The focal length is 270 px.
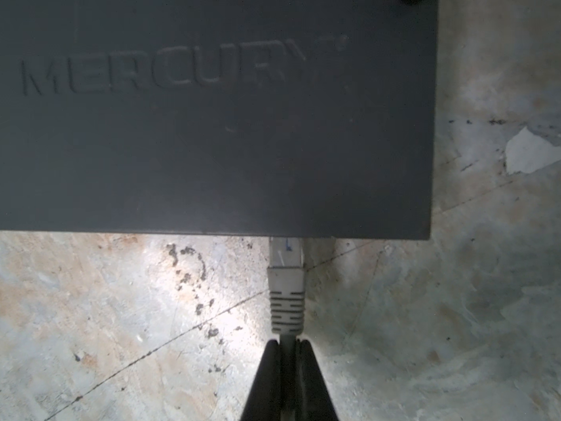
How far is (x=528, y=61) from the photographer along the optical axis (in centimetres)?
9.0

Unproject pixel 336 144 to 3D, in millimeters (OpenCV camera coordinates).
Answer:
(18, -20, 83)

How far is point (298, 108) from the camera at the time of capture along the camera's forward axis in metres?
0.084

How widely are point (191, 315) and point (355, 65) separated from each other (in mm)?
112

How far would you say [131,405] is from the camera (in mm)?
130

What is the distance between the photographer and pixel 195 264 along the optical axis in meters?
0.117

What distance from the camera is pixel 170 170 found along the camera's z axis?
92 mm

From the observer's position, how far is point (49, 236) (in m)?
0.127

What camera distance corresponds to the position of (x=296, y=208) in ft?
0.286

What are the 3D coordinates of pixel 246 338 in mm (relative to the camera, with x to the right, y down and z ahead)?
(-14, 51, 117)

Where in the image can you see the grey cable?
[289,374]

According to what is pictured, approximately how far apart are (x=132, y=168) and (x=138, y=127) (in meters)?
0.013

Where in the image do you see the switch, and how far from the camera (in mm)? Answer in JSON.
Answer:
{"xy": [200, 132], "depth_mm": 89}

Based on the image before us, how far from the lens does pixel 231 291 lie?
4.56 inches

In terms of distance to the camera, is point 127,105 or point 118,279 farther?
point 118,279

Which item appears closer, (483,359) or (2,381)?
(483,359)

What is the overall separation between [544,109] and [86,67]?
0.525 ft

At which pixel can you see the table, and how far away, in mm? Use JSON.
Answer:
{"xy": [60, 317], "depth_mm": 131}

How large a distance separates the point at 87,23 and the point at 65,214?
6.3 centimetres

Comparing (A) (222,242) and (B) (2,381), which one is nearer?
(A) (222,242)

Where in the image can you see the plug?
(286, 263)
